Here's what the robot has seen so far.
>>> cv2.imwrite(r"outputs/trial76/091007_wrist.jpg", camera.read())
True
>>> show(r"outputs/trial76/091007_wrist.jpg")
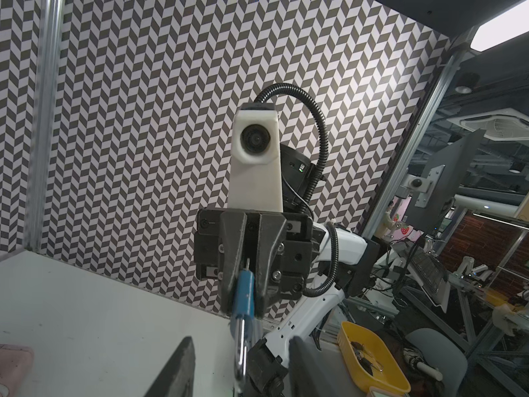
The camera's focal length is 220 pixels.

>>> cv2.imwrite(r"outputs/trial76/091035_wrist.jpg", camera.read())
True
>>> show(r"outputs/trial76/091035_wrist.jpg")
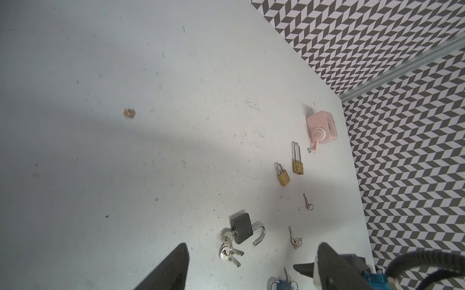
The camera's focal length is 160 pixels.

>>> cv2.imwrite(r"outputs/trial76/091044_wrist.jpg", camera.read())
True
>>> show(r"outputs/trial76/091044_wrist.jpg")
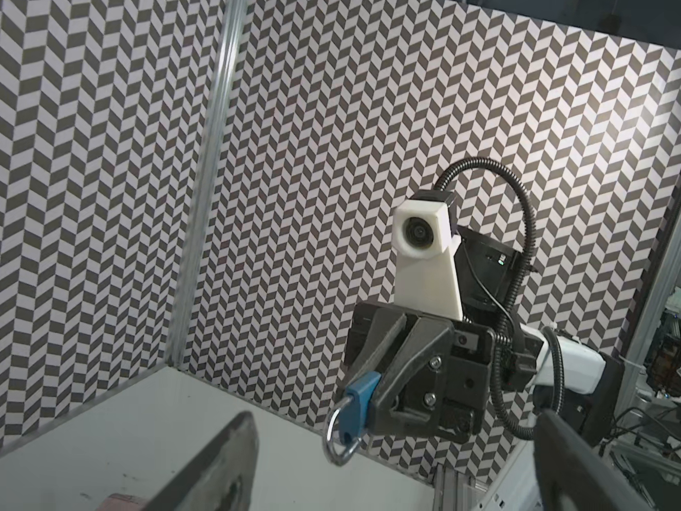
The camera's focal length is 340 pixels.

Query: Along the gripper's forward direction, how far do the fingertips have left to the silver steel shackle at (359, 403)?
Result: 1.6 inches.
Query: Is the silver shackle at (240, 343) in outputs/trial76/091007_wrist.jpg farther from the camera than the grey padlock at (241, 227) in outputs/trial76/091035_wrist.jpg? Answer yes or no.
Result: No.
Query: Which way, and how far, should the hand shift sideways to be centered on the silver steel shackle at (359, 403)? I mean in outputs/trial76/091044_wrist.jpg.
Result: Left 0.5 inches.
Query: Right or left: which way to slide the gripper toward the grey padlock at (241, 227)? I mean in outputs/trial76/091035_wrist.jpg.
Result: Left.
